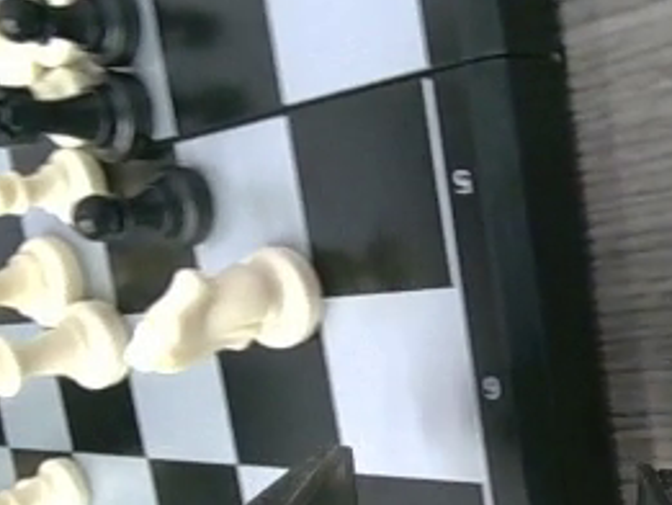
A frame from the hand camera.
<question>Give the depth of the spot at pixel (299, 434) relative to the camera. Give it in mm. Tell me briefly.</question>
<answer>From where the picture was taken, the spot at pixel (299, 434) is about 186 mm away.</answer>
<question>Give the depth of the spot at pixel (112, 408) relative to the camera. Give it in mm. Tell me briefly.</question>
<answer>From where the picture was taken, the spot at pixel (112, 408) is about 232 mm away.</answer>
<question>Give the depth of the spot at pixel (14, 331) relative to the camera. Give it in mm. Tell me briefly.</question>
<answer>From where the picture was taken, the spot at pixel (14, 331) is about 258 mm away.</answer>
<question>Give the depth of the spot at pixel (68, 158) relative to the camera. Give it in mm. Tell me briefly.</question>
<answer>From where the picture was taken, the spot at pixel (68, 158) is about 218 mm away.</answer>
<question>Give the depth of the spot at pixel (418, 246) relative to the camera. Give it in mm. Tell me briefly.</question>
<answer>From where the picture was taken, the spot at pixel (418, 246) is about 160 mm away.</answer>
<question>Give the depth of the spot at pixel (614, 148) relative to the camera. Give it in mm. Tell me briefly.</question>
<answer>From where the picture was taken, the spot at pixel (614, 148) is about 149 mm away.</answer>
